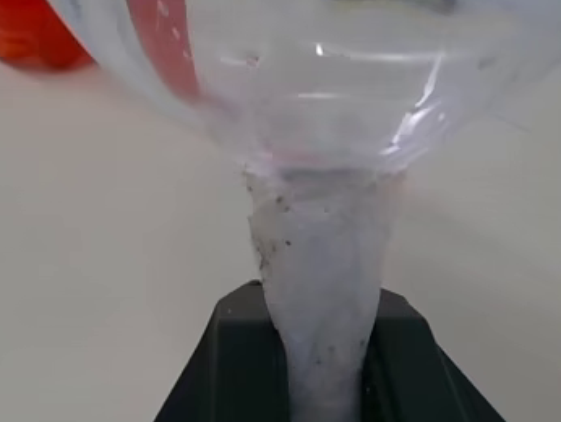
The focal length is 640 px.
Operator: Work out which of point (252, 289) and point (235, 419) is closer to the camera.
Robot: Point (235, 419)
Operator: Can you measure point (252, 289) to point (258, 408)? Answer in millimetres. Roughly is fine.
Robot: 21 millimetres
Operator: What's the spatial distance between point (278, 245) and point (235, 419)? Answer in millimetres. Roughly is fine.
Robot: 20 millimetres
Operator: How far away does point (381, 417) sit from the point where this was shot? Answer in millimetres. Roughly is fine.
Robot: 64 millimetres
